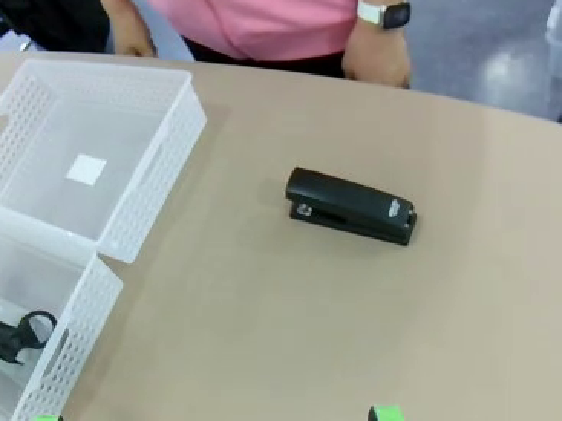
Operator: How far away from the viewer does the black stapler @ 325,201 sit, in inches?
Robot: About 18.7 in
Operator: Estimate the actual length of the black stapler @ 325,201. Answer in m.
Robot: About 0.116 m
